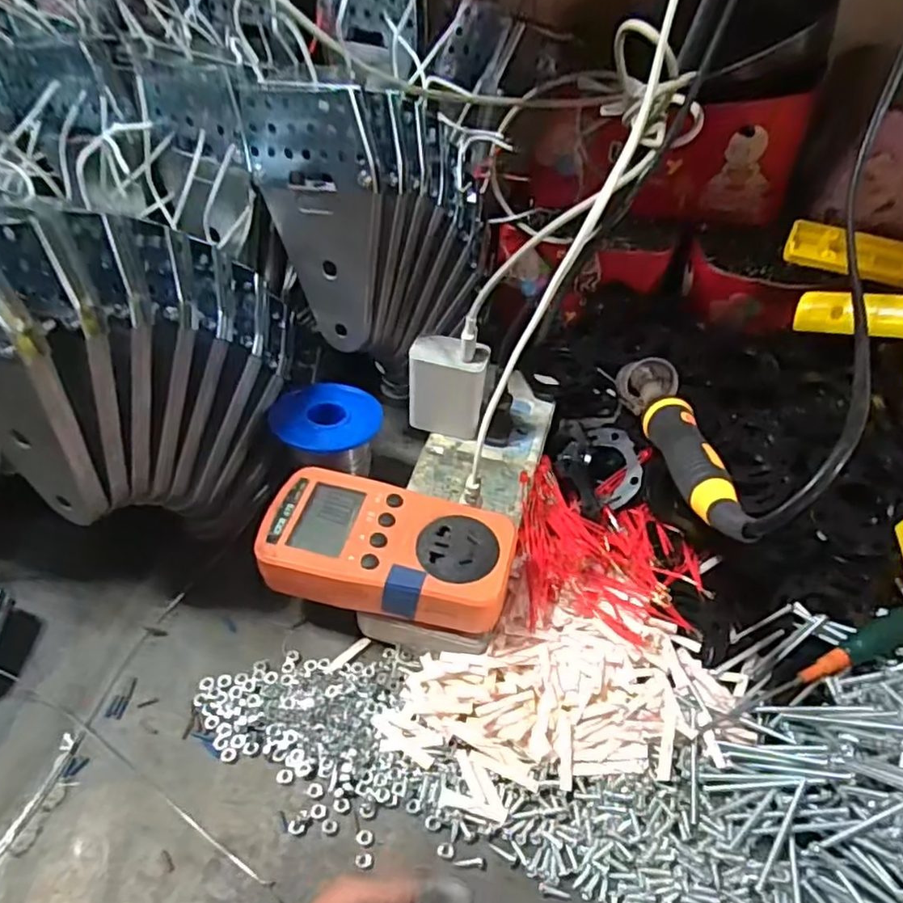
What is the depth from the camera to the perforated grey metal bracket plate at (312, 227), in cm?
34.6
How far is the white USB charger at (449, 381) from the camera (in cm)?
39.8
